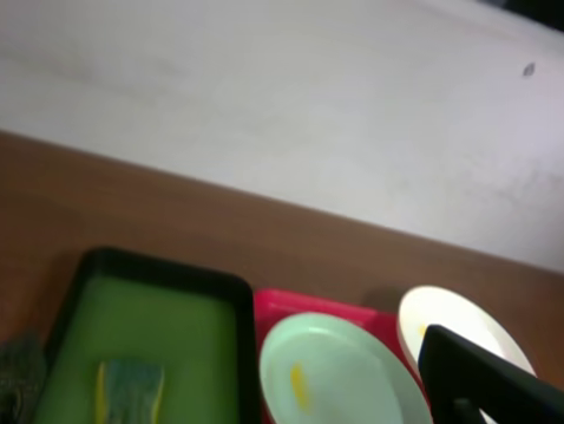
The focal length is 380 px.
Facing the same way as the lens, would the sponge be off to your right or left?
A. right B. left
B
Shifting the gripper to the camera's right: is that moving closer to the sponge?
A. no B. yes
A
